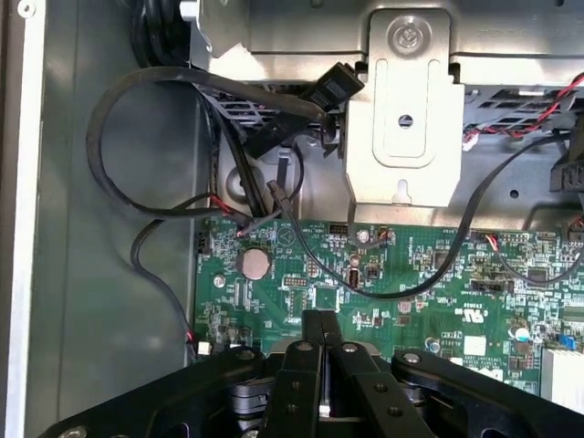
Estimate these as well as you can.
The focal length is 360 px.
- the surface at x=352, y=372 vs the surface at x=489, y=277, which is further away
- The surface at x=489, y=277
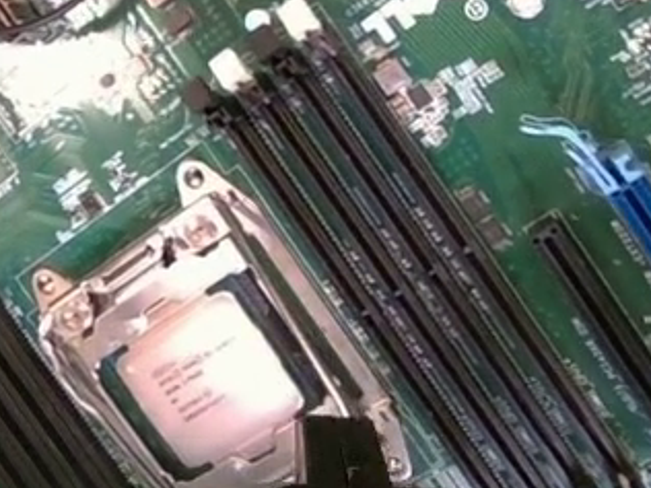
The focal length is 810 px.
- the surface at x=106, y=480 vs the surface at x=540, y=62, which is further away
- The surface at x=106, y=480
